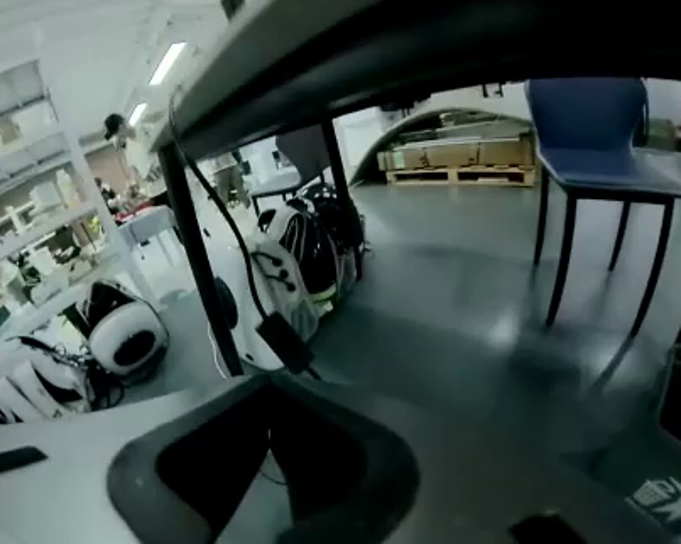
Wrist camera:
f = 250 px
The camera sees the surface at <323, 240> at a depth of 0.91m.
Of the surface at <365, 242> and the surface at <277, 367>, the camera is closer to the surface at <277, 367>.
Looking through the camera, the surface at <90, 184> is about 0.81m away.
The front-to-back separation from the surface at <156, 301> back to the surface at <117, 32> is 0.23m.
